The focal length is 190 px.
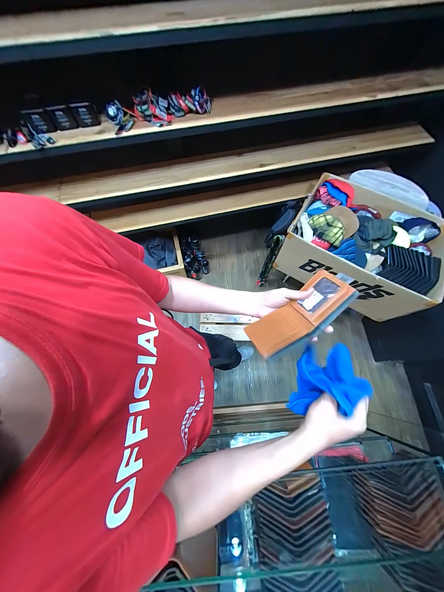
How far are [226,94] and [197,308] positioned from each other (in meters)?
0.879

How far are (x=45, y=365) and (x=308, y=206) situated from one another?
1.252m

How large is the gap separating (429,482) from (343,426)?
62.6 cm

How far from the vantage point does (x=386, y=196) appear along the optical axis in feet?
3.356

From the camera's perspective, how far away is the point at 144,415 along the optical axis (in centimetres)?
23.7

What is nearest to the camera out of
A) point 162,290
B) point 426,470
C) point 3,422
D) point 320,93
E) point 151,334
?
point 3,422

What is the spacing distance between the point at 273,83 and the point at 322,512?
1.472 m

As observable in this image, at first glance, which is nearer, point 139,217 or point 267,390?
point 139,217

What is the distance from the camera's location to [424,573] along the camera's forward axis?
0.515m

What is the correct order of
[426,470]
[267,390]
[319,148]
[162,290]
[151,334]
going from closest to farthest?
[151,334] < [162,290] < [426,470] < [319,148] < [267,390]

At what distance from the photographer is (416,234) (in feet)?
3.218

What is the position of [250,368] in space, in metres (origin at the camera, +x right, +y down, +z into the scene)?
(0.210, 0.538, 1.433)

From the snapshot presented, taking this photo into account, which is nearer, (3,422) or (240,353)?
(3,422)

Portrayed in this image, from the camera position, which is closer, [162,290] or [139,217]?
[162,290]

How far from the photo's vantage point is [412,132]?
1.033 m

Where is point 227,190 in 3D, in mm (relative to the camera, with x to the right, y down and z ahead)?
(33, -658, 1202)

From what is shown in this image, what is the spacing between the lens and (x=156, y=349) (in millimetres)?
272

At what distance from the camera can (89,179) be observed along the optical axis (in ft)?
2.933

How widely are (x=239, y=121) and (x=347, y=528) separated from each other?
1.452 metres

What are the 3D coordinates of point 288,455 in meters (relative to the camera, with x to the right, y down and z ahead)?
(0.106, 0.255, 0.307)

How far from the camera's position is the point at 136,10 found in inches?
20.65

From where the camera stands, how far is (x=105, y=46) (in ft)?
1.617

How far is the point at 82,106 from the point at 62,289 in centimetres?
82.9
